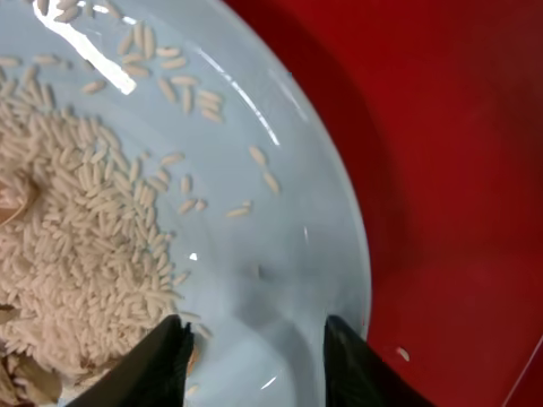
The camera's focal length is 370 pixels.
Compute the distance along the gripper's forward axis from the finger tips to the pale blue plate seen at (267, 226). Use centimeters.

about 1.8 centimeters

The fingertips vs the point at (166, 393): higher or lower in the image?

higher

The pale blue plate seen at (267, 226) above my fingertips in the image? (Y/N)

Y

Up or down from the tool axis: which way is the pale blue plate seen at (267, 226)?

up

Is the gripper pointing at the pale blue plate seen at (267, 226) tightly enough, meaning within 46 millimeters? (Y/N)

Y

